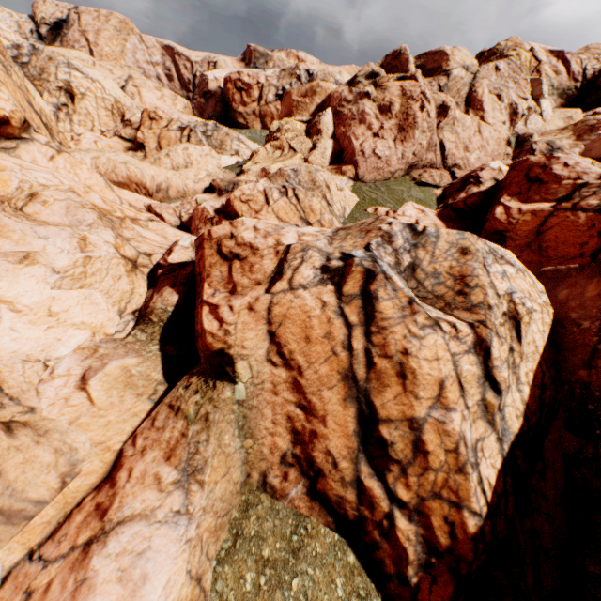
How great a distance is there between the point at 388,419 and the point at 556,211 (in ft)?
40.3

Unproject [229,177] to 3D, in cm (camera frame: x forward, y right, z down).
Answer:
(1920, -453, -783)

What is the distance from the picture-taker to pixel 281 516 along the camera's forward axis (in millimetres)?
7684

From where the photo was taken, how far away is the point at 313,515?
306 inches

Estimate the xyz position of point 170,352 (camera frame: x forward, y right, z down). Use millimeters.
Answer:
(9984, -4321, 1732)

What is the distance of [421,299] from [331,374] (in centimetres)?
345

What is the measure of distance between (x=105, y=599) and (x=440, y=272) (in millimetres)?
10461

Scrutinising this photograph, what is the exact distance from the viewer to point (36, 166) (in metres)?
12.1

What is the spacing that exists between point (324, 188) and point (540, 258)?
33.9ft

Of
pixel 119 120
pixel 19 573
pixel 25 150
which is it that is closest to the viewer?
pixel 19 573

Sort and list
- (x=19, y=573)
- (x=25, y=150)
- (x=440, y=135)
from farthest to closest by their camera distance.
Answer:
(x=440, y=135) > (x=25, y=150) > (x=19, y=573)

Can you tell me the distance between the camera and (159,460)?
7.07 metres

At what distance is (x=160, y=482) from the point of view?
21.9 ft

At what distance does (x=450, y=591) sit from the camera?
666cm

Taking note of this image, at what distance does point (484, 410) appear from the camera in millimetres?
7750

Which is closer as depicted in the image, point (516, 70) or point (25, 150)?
point (25, 150)

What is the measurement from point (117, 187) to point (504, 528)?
21.3 m

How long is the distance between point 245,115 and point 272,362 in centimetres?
7764

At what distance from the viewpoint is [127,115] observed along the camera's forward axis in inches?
1747

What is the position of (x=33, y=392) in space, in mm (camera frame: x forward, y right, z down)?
(8047, -7154, 2477)

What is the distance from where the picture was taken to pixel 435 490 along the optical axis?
705cm

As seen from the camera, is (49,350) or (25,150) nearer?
(49,350)
